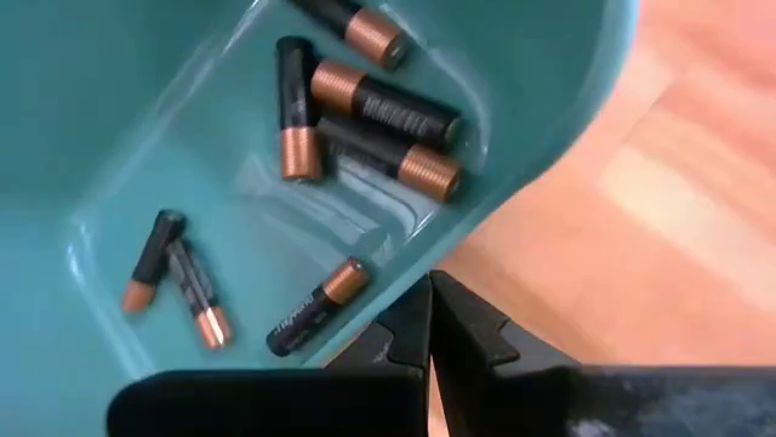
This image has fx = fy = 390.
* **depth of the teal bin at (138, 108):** 156 mm.
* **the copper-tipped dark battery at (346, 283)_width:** 10 mm.
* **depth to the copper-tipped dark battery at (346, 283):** 127 mm.
